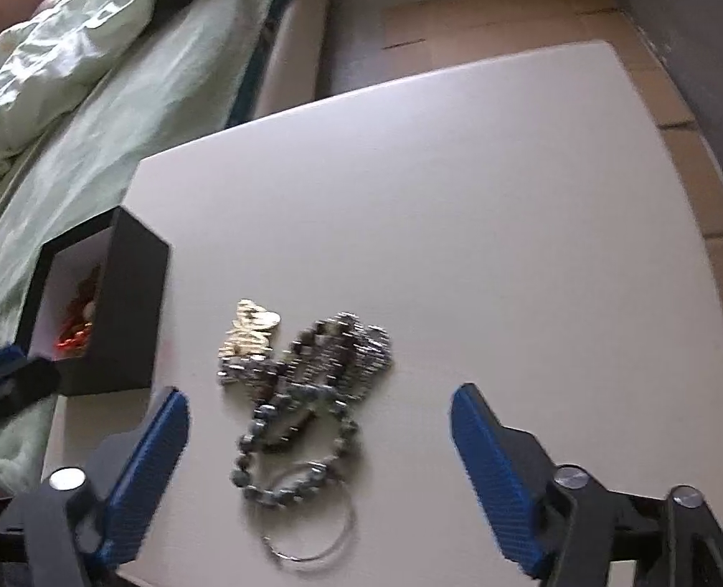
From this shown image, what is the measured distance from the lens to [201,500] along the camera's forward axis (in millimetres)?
216

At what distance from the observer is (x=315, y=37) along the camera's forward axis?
0.996m

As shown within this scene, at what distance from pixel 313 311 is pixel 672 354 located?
7.56 inches

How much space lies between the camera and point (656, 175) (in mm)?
200

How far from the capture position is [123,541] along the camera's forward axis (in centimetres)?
6.0

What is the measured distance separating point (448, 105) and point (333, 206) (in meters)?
0.108

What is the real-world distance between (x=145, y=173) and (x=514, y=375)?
38.1 cm

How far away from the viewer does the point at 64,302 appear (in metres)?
0.308

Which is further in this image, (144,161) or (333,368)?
(144,161)

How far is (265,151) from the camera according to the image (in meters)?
0.331

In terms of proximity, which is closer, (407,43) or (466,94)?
(466,94)

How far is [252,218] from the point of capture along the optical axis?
0.301 metres

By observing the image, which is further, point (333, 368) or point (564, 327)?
point (333, 368)

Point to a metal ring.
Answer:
(303, 560)

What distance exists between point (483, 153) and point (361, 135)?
9.2 centimetres

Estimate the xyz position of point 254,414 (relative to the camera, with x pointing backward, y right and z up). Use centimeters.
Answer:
(-22.7, -5.6, -6.6)

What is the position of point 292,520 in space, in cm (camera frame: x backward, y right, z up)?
(-19.6, -3.2, -11.3)

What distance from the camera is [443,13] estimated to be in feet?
3.521
